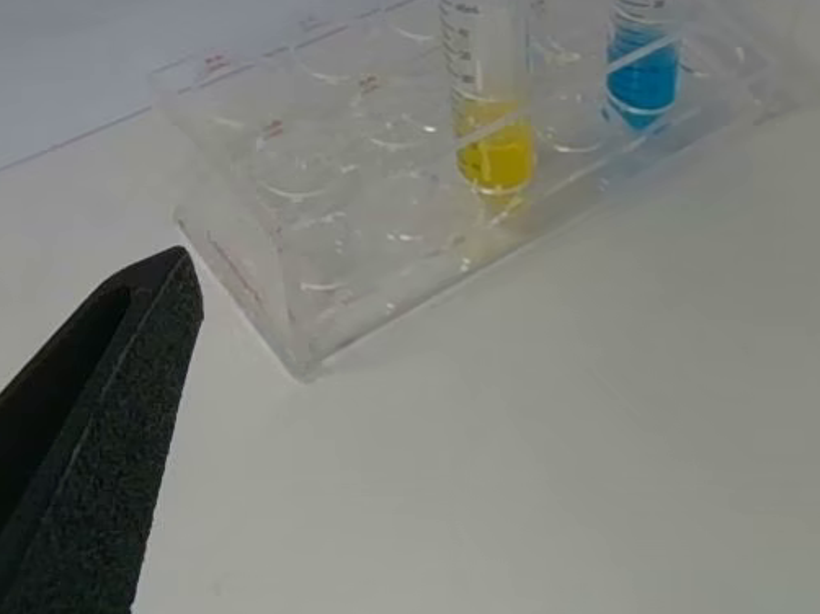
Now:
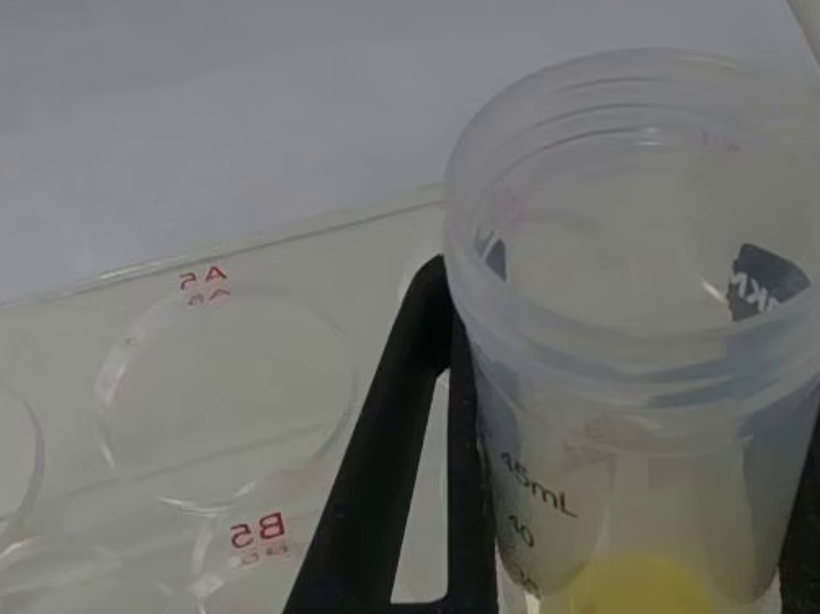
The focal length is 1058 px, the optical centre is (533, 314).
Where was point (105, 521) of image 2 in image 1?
[232, 181]
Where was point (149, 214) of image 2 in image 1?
[182, 59]
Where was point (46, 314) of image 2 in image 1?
[152, 110]
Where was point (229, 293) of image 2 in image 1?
[243, 85]
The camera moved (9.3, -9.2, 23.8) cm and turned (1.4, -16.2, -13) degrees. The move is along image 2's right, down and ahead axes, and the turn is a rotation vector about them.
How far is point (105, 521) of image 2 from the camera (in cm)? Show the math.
Match in image 1: (232, 181)
Lens distortion: small
Corrected for the turn = (232, 181) rotated by (-1.4, 16.2, 13) degrees = (570, 183)
Shift in x = 570 - 105 = 465 px
Pixels from centre = 570 - 533 = 37 px
Depth = (focal length * move right - pixels from centre * move ahead) / shift = (1058 * 9.3 - 37 * 23.8) / 465 = (9839.4 - 880.6) / 465 = 8958.8 / 465 = 19.3 cm
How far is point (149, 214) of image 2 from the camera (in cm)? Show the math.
Match in image 1: (182, 59)
Lens distortion: small
Corrected for the turn = (182, 59) rotated by (-1.4, 16.2, 13) degrees = (551, 61)
Shift in x = 551 - 149 = 402 px
Pixels from centre = 551 - 533 = 18 px
Depth = (focal length * move right - pixels from centre * move ahead) / shift = (1058 * 9.3 - 18 * 23.8) / 402 = (9839.4 - 428.4) / 402 = 9411 / 402 = 23.4 cm
